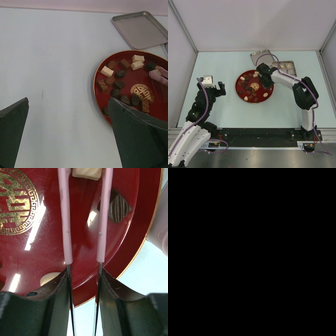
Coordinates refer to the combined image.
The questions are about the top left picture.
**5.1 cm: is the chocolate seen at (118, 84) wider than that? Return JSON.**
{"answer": false}

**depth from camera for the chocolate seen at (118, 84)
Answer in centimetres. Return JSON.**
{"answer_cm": 39.5}

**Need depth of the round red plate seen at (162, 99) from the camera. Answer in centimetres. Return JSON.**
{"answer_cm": 39.5}

